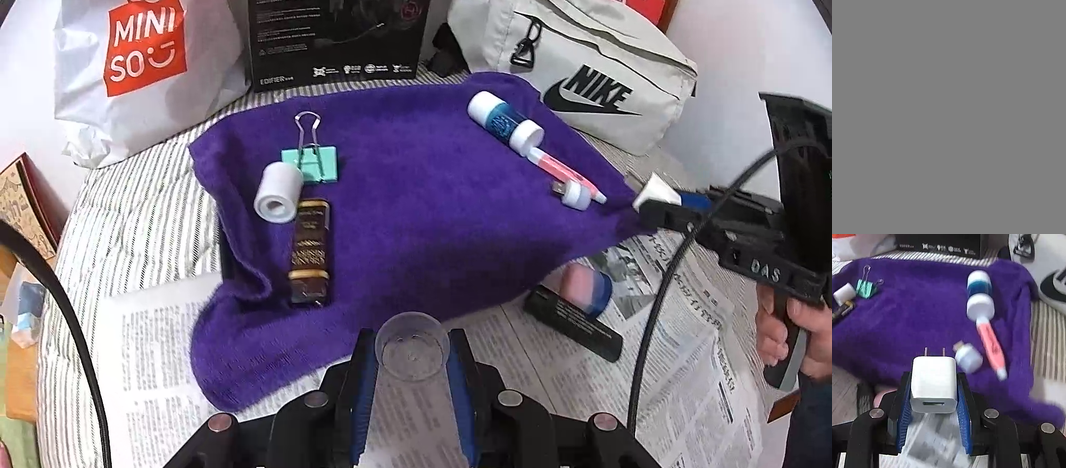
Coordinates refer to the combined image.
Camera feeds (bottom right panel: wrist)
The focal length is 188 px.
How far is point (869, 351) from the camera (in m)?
0.228
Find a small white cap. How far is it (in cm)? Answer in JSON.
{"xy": [969, 356], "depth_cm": 18.5}
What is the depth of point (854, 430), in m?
0.064
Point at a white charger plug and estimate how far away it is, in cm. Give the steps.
Pixel: (933, 385)
Edge pixels: (911, 385), (957, 385)
Span in the image = 957 − 911 = 46 px
Real span ≈ 2.6 cm
Depth = focal length × real span ÷ span in the image = 188 × 2.6 ÷ 46 = 10.6 cm
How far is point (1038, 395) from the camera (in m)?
0.167
